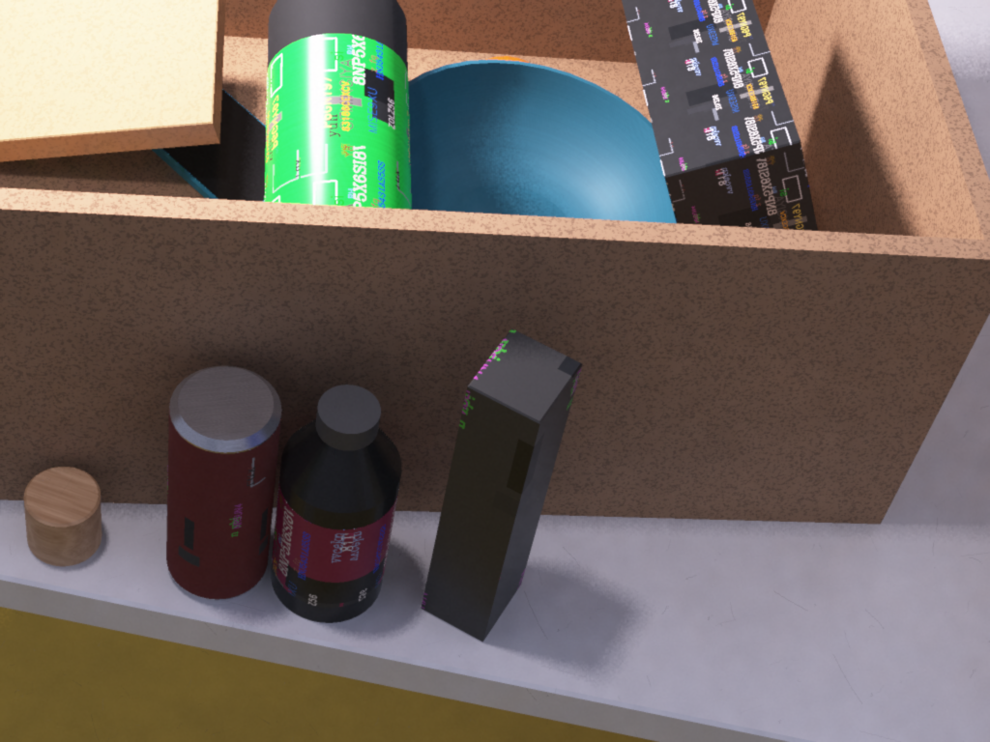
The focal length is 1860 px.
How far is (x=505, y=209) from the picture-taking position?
1.10m

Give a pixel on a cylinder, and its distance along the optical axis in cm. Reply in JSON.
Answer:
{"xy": [63, 516], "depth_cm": 94.2}

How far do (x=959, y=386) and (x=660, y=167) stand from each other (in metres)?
0.23

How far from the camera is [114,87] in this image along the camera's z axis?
112.0 centimetres

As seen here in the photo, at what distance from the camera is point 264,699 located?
1.97m

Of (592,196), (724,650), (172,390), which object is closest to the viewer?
(172,390)

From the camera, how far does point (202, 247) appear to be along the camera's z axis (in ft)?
2.80

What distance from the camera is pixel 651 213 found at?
3.552ft

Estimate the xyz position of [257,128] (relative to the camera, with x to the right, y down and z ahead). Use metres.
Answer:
(-0.151, -0.154, 1.185)

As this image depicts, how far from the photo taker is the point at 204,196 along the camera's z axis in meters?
1.15

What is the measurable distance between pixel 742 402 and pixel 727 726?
16.8cm

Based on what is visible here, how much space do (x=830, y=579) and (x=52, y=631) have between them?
1168 mm

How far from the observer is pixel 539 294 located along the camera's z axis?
893 millimetres

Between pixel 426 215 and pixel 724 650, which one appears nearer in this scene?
pixel 426 215

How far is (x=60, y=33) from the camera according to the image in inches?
45.05

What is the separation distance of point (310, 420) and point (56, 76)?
317 millimetres

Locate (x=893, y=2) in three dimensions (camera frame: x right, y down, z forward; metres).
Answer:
(0.223, -0.206, 1.040)

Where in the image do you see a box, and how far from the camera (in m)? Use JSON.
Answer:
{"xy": [498, 481], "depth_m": 0.878}

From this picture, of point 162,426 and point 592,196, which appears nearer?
point 162,426
